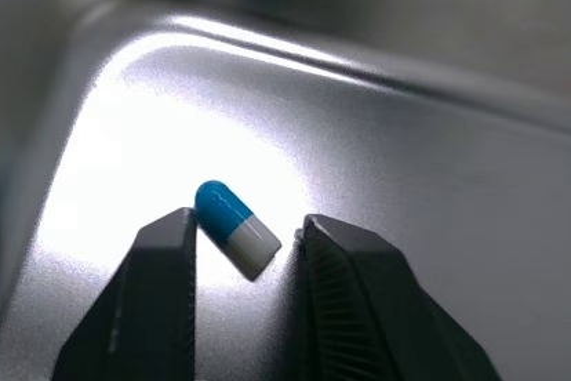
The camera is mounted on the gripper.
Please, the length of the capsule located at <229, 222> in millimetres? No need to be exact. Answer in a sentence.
Measured end to end, the capsule located at <229, 222> is approximately 19 millimeters.
